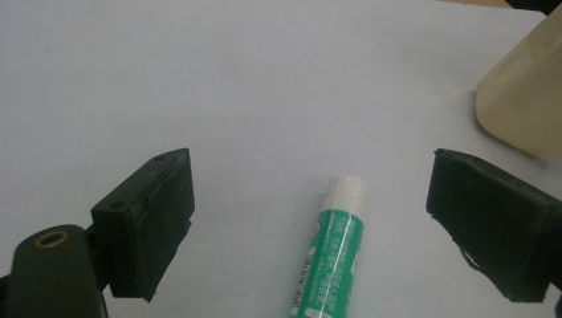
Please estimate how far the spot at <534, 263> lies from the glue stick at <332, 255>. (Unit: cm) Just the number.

8.1

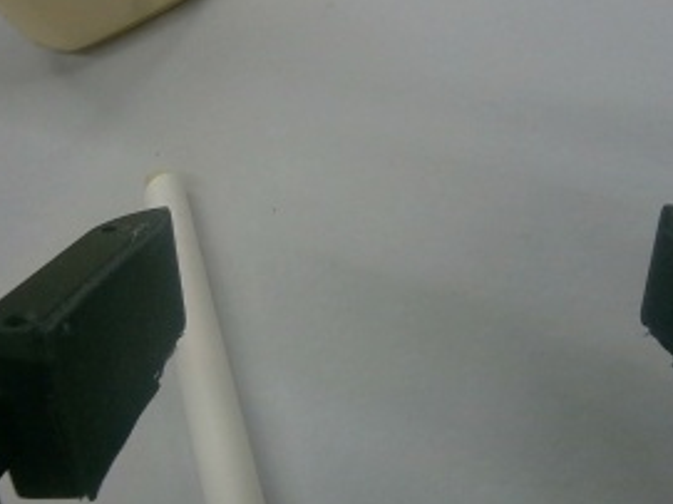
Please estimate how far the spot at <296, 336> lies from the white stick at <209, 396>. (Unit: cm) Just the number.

2.6

